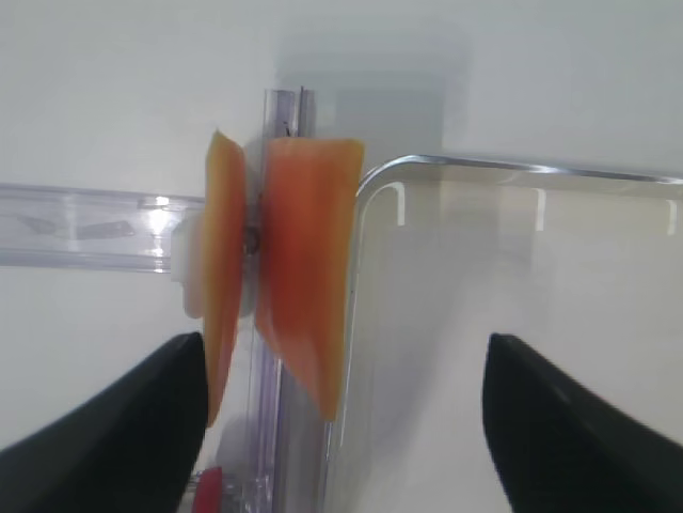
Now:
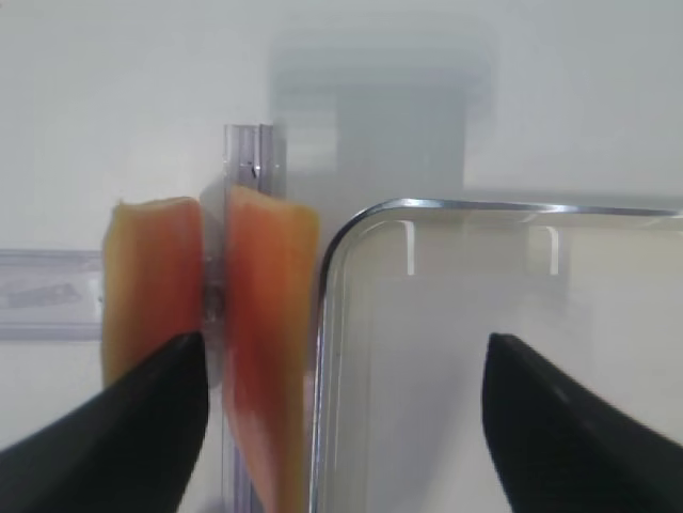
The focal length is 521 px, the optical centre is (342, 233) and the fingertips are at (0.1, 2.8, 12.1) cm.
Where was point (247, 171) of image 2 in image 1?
[282, 129]
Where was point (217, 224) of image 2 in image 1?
[255, 175]
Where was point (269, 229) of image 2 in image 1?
[319, 163]
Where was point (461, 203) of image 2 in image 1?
[462, 161]
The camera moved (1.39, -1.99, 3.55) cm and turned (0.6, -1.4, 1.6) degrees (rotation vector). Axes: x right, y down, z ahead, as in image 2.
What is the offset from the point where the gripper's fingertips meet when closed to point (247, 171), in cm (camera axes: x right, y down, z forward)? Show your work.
Same point in image 1: (282, 129)
Lens distortion: small
Without the rotation = (282, 129) rotated by (-0.6, 1.4, -1.6) degrees = (292, 136)
Shift in x = 292 - 247 = 45 px
Pixels from centre = 292 - 342 = -50 px
Depth = (focal length * move right - pixels from centre * move ahead) / shift = (521 * 1.39 - (-50) * 3.55) / 45 = (724.19 - (-177.5)) / 45 = 901.69 / 45 = 20.0 cm
Right of the camera = (x - centre x) * depth / focal length = (247 - 342) * 20.0 / 521 = -3.6 cm
Down from the camera = (y - centre y) * depth / focal length = (171 - 233) * 20.0 / 521 = -2.4 cm
From the fingertips = (right, down, depth) - fingertips = (-3.6, -2.4, 20.0) - (0.1, 2.8, 12.1) = (-3.7, -5.2, 7.9) cm
Between the fingers? no
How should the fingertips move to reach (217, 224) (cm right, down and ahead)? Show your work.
Same point in image 1: (255, 175)
Lens distortion: small
Without the rotation = (255, 175) rotated by (-0.6, 1.4, -1.6) degrees = (267, 183)
Shift in x = 267 - 217 = 50 px
Pixels from centre = 267 - 342 = -75 px
Depth = (focal length * move right - pixels from centre * move ahead) / shift = (521 * 1.39 - (-75) * 3.55) / 50 = (724.19 - (-266.25)) / 50 = 990.44 / 50 = 19.8 cm
Right of the camera = (x - centre x) * depth / focal length = (217 - 342) * 19.8 / 521 = -4.8 cm
Down from the camera = (y - centre y) * depth / focal length = (224 - 233) * 19.8 / 521 = -0.3 cm
From the fingertips = (right, down, depth) - fingertips = (-4.8, -0.3, 19.8) - (0.1, 2.8, 12.1) = (-4.9, -3.1, 7.7) cm
Between the fingers? no
